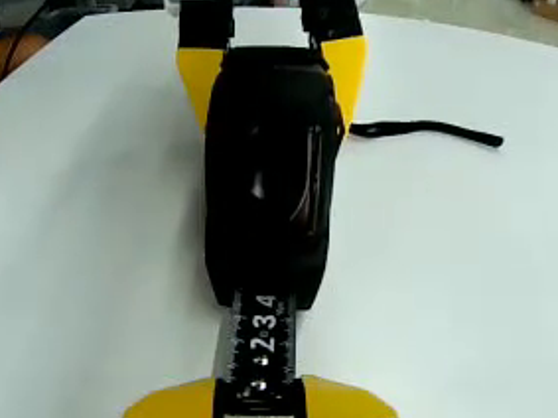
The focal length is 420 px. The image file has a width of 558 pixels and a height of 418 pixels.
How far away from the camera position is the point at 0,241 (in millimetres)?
182

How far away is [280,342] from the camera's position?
0.132 m

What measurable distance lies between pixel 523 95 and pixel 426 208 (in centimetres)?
20.7

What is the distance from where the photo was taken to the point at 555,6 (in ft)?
10.655

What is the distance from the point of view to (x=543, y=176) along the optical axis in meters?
0.235

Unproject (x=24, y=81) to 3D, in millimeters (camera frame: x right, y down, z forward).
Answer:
(-234, -114, 318)

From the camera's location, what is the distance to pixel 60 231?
0.189m

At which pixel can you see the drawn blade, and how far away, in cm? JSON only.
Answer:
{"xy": [261, 338], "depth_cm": 13.3}

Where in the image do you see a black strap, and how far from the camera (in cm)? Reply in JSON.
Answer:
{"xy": [466, 133], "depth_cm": 25.8}

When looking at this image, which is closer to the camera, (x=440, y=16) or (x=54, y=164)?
(x=54, y=164)

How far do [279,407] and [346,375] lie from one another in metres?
0.038

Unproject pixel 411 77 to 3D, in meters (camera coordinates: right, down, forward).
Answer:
(0.112, -0.109, 0.327)

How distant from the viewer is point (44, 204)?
0.203 meters

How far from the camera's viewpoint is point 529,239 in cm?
19.4

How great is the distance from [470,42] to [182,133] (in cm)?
34.9

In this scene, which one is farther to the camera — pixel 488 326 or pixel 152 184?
pixel 152 184

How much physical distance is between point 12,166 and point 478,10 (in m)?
3.886

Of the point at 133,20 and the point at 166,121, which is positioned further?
the point at 133,20

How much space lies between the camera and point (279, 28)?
405mm
